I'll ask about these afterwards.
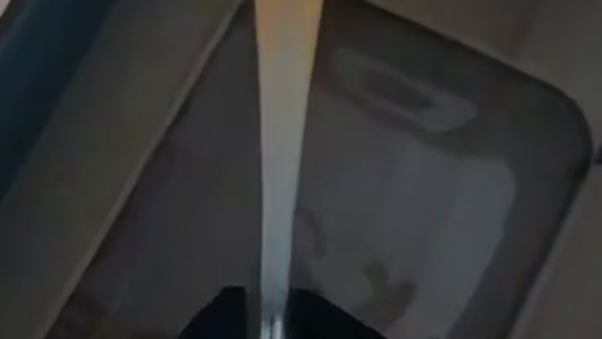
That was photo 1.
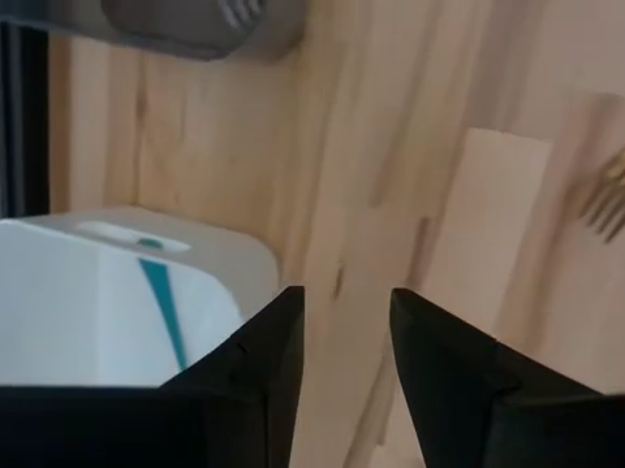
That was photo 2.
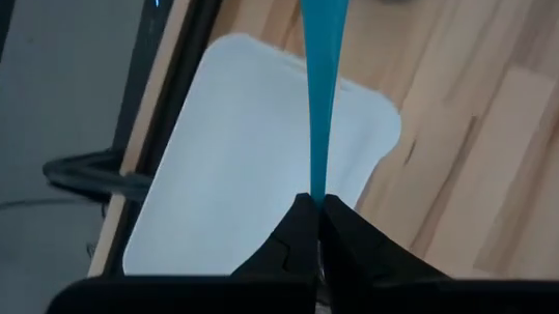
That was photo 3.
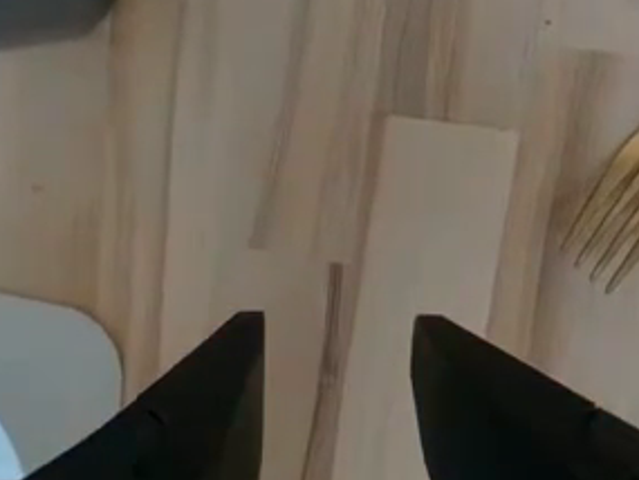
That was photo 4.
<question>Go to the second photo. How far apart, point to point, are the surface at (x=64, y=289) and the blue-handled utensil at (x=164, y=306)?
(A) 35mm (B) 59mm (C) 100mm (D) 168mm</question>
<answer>B</answer>
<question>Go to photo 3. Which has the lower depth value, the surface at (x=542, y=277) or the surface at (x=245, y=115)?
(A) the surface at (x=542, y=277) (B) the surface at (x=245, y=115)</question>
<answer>B</answer>
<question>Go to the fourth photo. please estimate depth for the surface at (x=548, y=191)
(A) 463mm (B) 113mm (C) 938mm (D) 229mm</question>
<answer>D</answer>
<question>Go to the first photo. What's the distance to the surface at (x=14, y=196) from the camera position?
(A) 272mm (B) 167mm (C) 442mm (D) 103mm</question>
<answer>B</answer>
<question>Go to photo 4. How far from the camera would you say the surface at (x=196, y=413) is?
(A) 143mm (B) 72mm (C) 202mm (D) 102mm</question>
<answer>B</answer>
